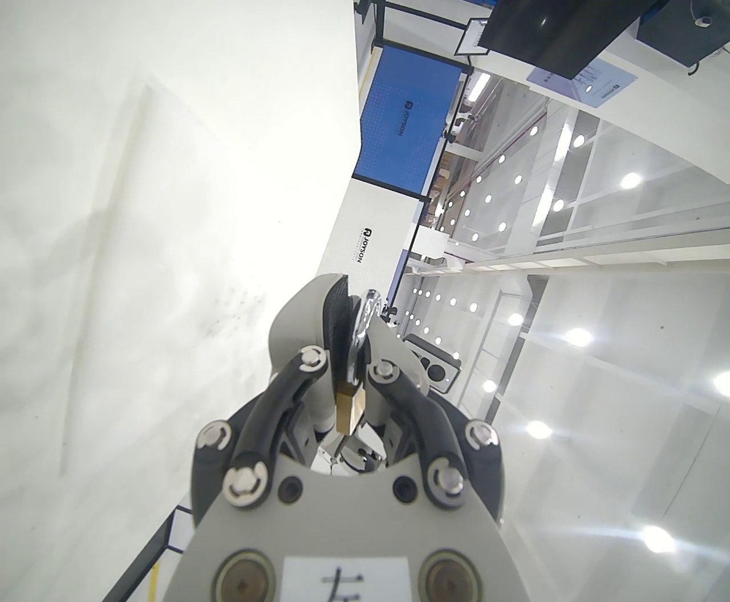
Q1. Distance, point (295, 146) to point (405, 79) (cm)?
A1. 333.3 centimetres

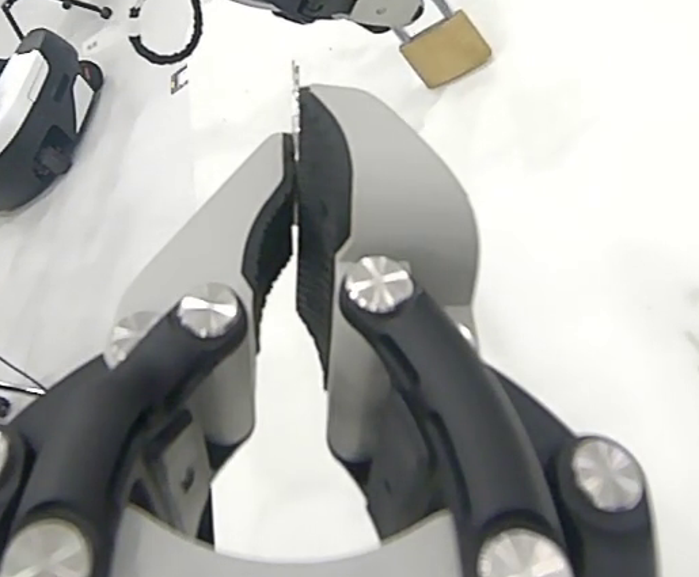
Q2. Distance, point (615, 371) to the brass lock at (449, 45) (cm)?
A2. 19.7 centimetres

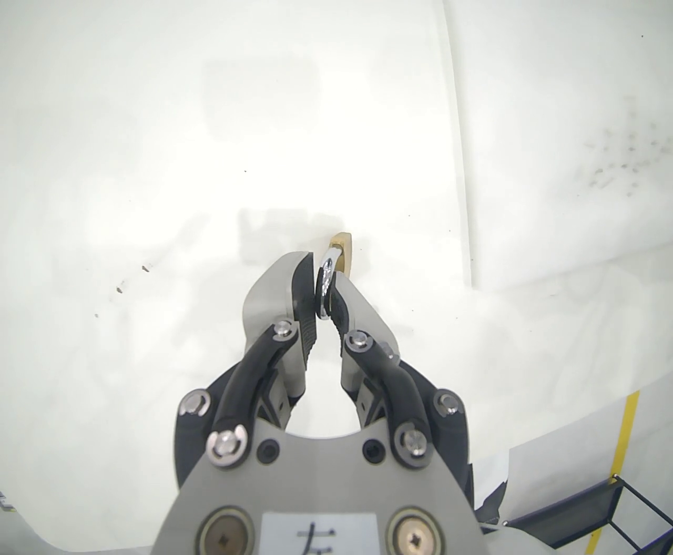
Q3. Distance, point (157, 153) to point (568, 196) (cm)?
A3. 28.8 centimetres

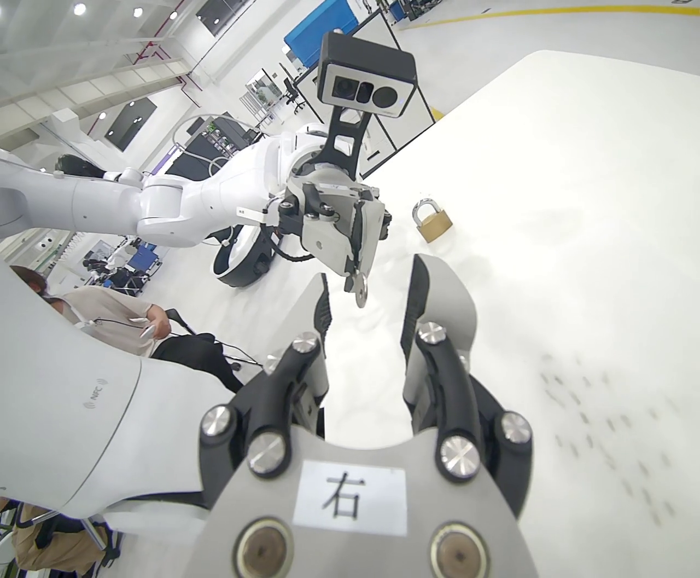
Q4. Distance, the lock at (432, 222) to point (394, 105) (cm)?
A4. 19.7 centimetres

